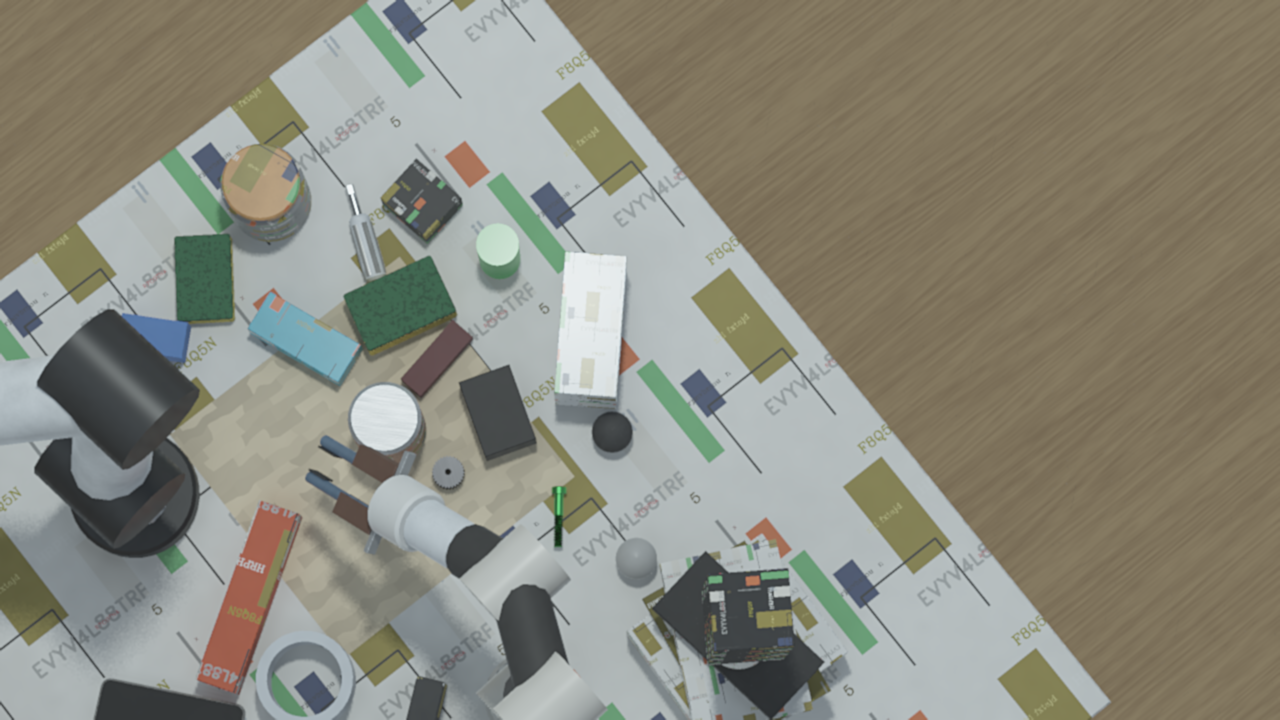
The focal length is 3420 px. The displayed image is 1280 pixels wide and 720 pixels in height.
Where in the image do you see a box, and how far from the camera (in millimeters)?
[421,201], 3531 millimeters

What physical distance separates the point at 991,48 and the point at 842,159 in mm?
250

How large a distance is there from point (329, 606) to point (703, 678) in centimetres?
40.1

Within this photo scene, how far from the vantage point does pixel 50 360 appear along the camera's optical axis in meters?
3.041

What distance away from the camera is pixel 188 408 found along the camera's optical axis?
10.183 feet

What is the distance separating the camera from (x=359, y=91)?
3589 millimetres

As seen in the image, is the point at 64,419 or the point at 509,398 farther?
the point at 509,398

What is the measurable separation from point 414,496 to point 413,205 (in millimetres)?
398

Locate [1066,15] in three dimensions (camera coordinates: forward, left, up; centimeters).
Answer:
(454.7, -56.7, 45.8)

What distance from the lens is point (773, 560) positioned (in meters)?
3.424

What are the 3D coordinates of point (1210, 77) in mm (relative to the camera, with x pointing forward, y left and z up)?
(4537, -757, 375)

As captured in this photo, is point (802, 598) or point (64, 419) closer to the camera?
point (64, 419)

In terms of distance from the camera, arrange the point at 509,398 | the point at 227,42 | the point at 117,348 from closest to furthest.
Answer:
the point at 117,348
the point at 509,398
the point at 227,42

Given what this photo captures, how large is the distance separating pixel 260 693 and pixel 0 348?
458 millimetres

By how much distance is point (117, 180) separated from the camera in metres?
4.500

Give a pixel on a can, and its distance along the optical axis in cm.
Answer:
[387,420], 342.7 cm

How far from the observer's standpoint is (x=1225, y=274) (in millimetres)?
4498

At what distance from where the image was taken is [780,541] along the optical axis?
11.563ft

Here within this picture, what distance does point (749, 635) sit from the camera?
10.050 feet
